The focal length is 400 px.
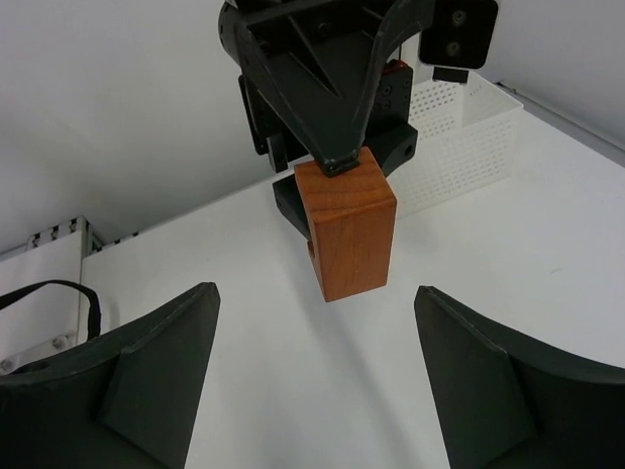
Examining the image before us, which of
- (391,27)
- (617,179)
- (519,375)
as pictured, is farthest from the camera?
(617,179)

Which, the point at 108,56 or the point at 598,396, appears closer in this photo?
the point at 598,396

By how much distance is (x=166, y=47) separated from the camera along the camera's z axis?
554 millimetres

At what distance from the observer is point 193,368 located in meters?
0.122

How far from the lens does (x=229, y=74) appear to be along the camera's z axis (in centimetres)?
60.6

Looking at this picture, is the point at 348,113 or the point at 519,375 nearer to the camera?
the point at 519,375

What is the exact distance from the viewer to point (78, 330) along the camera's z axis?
482 mm

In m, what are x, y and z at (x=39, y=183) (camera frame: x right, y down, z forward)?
(-0.417, -0.078, 0.612)

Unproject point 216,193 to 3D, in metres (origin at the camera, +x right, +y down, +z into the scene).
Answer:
(-0.174, -0.074, 0.726)

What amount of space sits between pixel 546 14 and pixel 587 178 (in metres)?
0.281

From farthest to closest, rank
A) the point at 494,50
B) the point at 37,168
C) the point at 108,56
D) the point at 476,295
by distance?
the point at 494,50 > the point at 37,168 > the point at 108,56 > the point at 476,295

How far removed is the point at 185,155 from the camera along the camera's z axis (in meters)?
0.662

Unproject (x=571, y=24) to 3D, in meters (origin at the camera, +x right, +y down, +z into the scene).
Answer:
(0.371, -0.300, 0.560)

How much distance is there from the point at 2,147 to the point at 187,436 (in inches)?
24.59

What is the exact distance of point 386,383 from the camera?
0.364 metres

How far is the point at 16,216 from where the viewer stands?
2.071 feet

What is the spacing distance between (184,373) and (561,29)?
2.308ft

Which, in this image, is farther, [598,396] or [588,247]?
[588,247]

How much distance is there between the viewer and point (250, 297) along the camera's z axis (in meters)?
0.467

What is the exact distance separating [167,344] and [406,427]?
0.295 m

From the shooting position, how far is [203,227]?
574 millimetres

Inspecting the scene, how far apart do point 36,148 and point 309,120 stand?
590mm

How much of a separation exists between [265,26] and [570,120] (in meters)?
0.613
